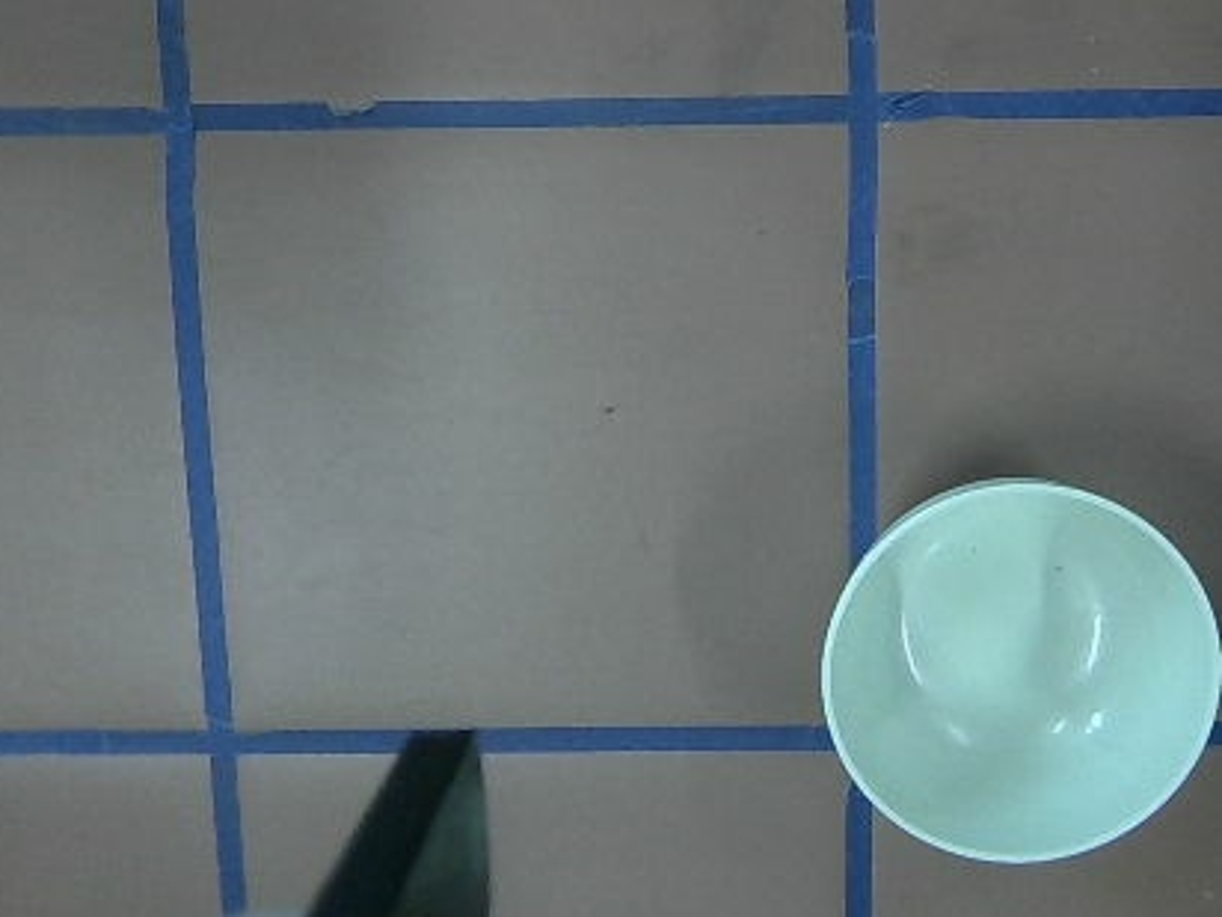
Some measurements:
- How much is the width of the green bowl at (1018,675) (m)? A rough figure will do. Reply in plain English.
- I'd say 0.13 m.
- From where this photo was taken, how far away is the green bowl at (1018,675) (m)? A rough figure will do. Reply in plain English.
- Somewhere near 0.52 m.
